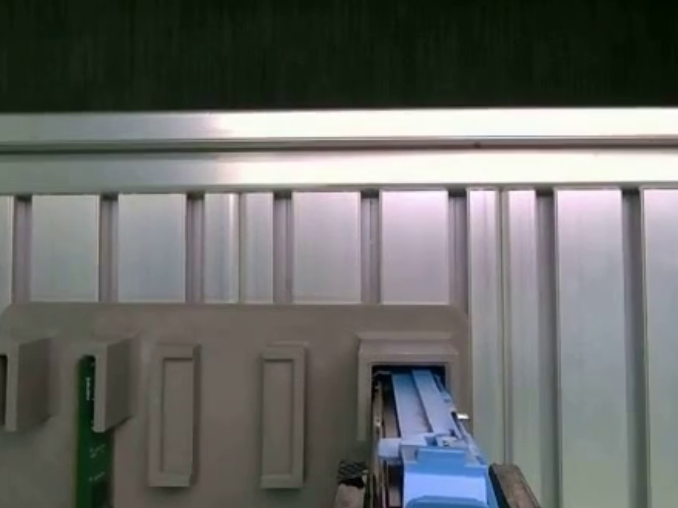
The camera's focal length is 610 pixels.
Question: Taking depth into account, what's the distance between the spot at (663, 19) and the spot at (332, 156), in inches?
Answer: 40.5

Question: The spot at (663, 19): less than 60 inches from camera? (Y/N)
Answer: Y.

Question: How far is the spot at (332, 156) from where the picture was taken, in inches?
Answer: 10.9

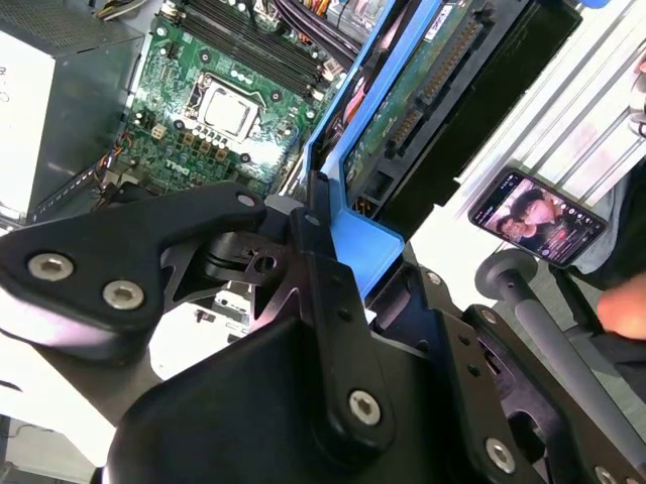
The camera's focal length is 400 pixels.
Question: Taking depth into account, what's the distance between the spot at (65, 206) and the spot at (421, 363), in inches?
Answer: 15.1

Question: The spot at (421, 363): less than 9 inches from camera? (Y/N)
Answer: Y.

Question: How far is the spot at (337, 453) from where the picture was taken, in inches?
Answer: 2.4

